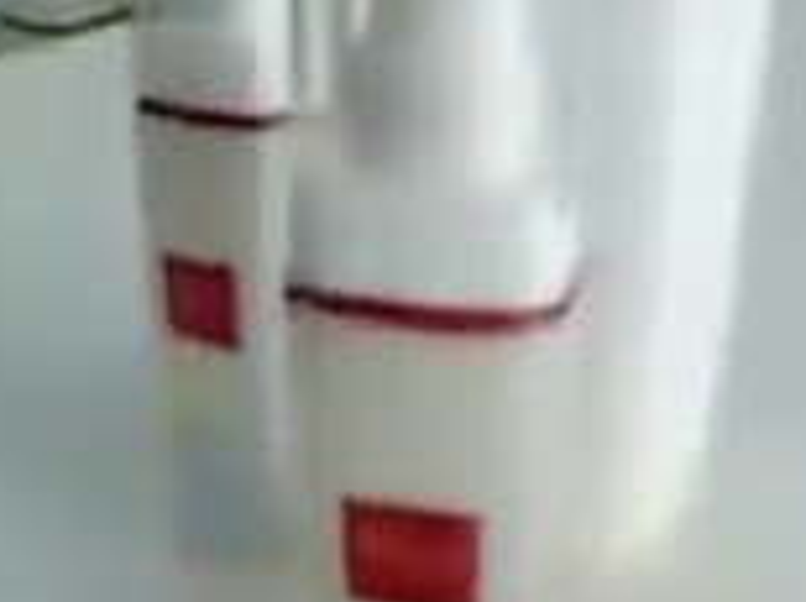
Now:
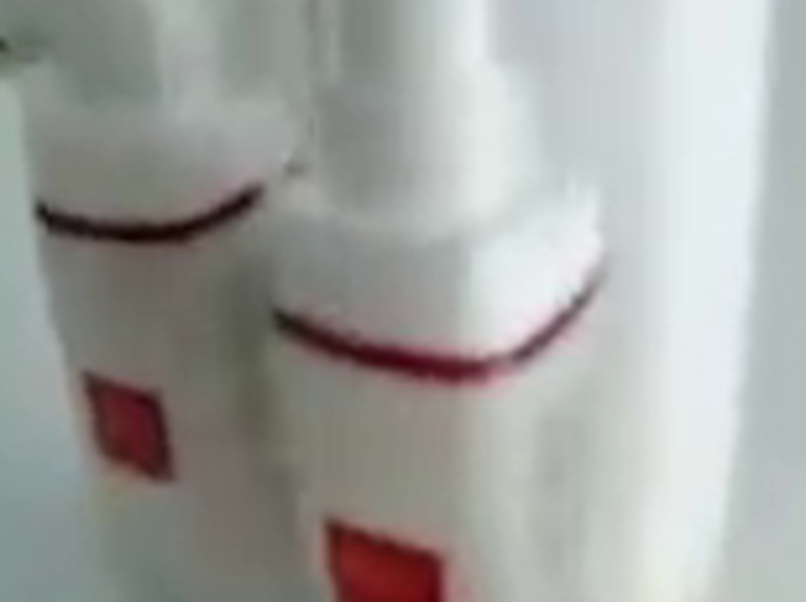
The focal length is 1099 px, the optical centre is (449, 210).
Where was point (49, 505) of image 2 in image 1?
[85, 418]
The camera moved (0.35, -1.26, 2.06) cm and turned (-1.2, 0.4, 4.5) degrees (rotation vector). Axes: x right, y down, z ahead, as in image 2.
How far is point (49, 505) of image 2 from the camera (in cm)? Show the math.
Same point in image 1: (85, 418)
Lens distortion: too large to triangulate
Estimated depth ≈ 20.0 cm
